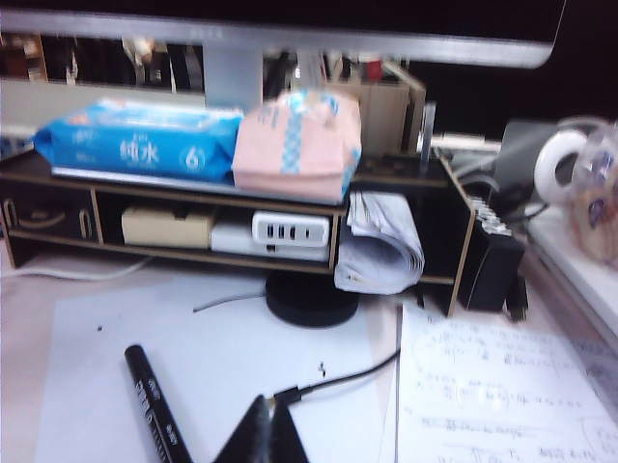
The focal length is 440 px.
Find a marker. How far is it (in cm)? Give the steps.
Position in the image: (166, 434)
Endpoints: (144, 411), (165, 402)
Apparent size = √((165 − 144)² + (411 − 402)²) = 23 px
Physical size ≈ 1.5 cm
Distance from the camera = focal length × physical size / apparent size = 440 × 1.5 / 23 = 28.7 cm
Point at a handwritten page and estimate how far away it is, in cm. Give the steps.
Position in the image: (490, 394)
Endpoints: (400, 384), (590, 384)
Apparent size = 590 − 400 = 190 px
Physical size ≈ 16.8 cm
Distance from the camera = focal length × physical size / apparent size = 440 × 16.8 / 190 = 38.9 cm
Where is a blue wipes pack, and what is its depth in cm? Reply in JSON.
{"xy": [117, 135], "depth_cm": 42.5}
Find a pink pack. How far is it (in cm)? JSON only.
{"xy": [299, 142], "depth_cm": 41.2}
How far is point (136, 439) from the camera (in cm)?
30.2
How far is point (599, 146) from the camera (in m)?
0.468
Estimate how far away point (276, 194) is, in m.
0.419
